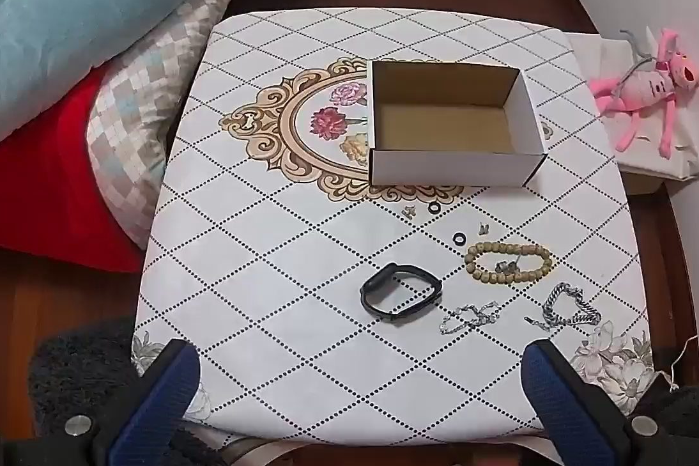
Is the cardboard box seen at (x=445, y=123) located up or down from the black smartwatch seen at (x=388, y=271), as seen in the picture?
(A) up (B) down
A
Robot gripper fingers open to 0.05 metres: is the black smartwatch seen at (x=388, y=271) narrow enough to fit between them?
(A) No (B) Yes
A
